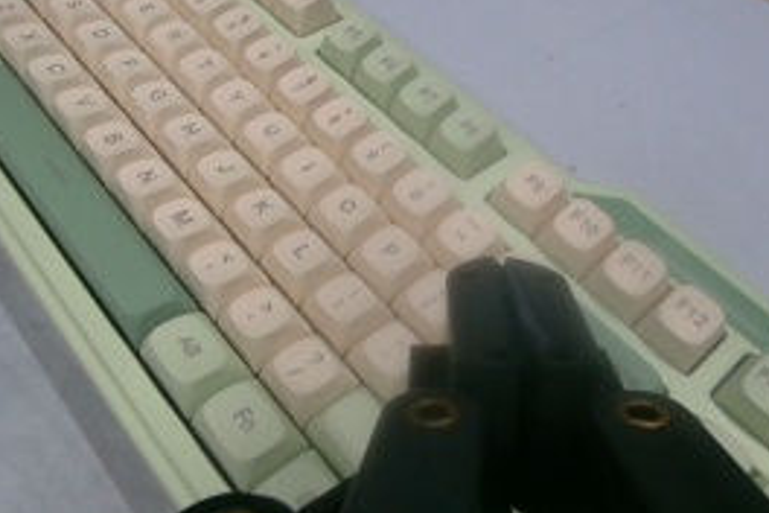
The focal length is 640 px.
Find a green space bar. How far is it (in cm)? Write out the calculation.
Pixel: (141, 295)
Edge pixels: (38, 213), (92, 174)
Span in the image = sqrt((92 - 38)^2 + (213 - 174)^2) = 67 px
Actual span: about 1.7 cm
Distance = focal length * actual span / span in the image = 640 * 1.7 / 67 = 16.2 cm
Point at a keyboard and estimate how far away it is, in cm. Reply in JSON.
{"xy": [237, 173], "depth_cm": 18.1}
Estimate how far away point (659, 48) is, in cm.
30.7
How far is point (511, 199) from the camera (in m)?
0.184
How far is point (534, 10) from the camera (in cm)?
31.1
